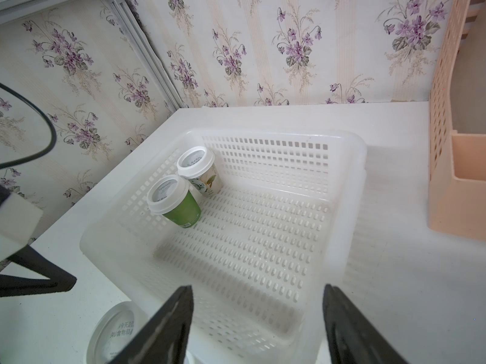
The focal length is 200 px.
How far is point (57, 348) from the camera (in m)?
0.316
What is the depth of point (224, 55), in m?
0.615
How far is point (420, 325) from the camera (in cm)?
20.5
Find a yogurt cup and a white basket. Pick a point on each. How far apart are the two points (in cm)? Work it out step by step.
Yogurt cup: pixel (196, 168), depth ≈ 36.9 cm
White basket: pixel (265, 247), depth ≈ 31.2 cm
Difference across the image ≈ 16.7 cm
Depth difference = 36.9 - 31.2 = 5.7 cm
Straight-line distance = sqrt(difference across the image^2 + depth difference^2) = sqrt(16.7^2 + 5.7^2) = 17.6 cm
